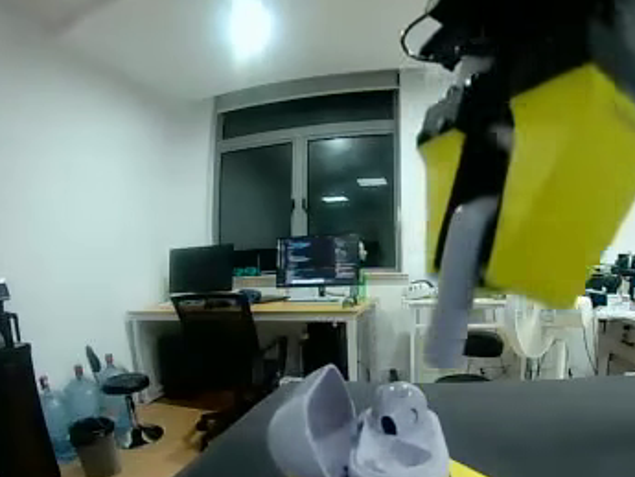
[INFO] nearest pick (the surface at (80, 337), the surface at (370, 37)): The surface at (80, 337)
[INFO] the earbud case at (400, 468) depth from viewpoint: 8cm
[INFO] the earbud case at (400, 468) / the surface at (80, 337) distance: 262cm
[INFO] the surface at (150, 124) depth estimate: 288cm
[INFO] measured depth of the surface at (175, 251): 291cm
